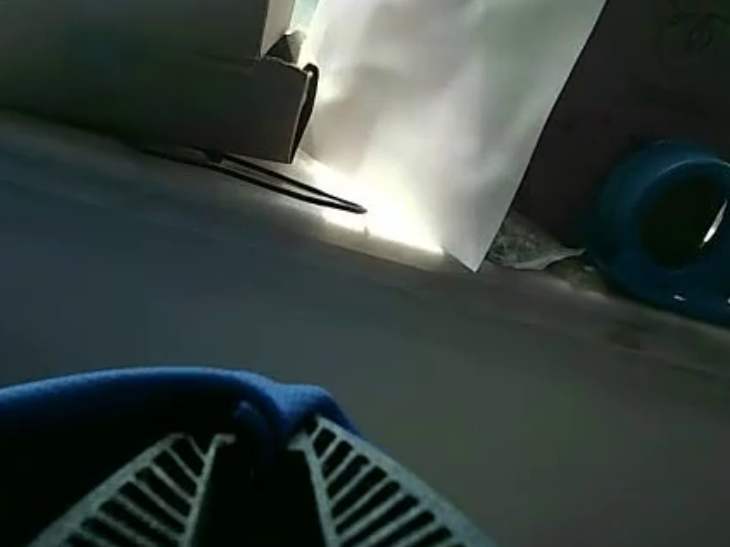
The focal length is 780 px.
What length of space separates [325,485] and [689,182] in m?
0.48

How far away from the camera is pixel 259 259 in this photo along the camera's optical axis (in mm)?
461

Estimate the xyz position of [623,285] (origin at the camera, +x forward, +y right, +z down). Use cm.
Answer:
(50.8, 16.2, 0.8)

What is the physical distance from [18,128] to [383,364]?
25.7cm

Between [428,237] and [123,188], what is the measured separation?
0.596ft

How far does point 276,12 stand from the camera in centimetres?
46.7

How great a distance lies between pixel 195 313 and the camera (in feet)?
1.54

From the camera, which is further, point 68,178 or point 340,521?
point 68,178

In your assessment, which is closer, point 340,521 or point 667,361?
point 340,521

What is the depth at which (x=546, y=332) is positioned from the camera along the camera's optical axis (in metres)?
0.49

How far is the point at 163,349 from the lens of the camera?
476mm

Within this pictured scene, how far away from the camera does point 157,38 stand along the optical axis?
0.44 m

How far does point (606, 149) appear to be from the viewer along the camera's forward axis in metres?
0.53

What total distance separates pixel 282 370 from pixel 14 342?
166 mm

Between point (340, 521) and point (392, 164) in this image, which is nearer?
point (340, 521)

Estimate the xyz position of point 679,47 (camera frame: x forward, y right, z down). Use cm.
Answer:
(50.8, 19.3, -14.0)

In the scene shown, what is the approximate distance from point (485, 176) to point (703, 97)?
170mm

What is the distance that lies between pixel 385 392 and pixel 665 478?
0.20m

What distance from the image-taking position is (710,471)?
0.53 metres

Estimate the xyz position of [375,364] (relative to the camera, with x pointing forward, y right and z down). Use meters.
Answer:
(0.488, 0.006, 0.057)

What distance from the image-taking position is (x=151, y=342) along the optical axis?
0.47 m
